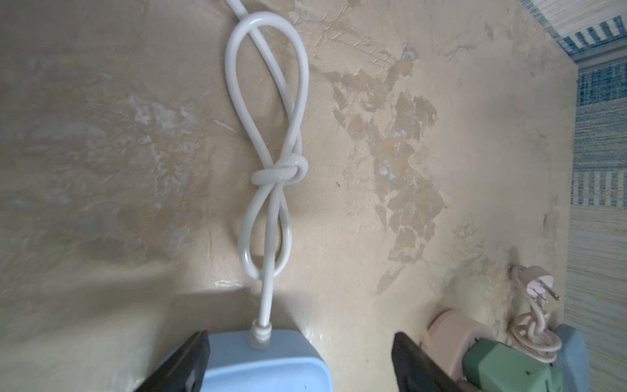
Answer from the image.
(1) Estimate the distance between the camera and pixel x=52, y=112. Give it in centimetres.
Solution: around 8.2 cm
(2) Estimate the distance between the camera and pixel x=232, y=211. Give it in centimetres.
Solution: around 11.6 cm
(3) Estimate the distance between the camera and pixel x=236, y=153. Give it in centimetres.
Solution: around 11.4 cm
(4) Estimate the distance between the camera and pixel x=255, y=141. Give it in centimetres.
Solution: around 11.6 cm
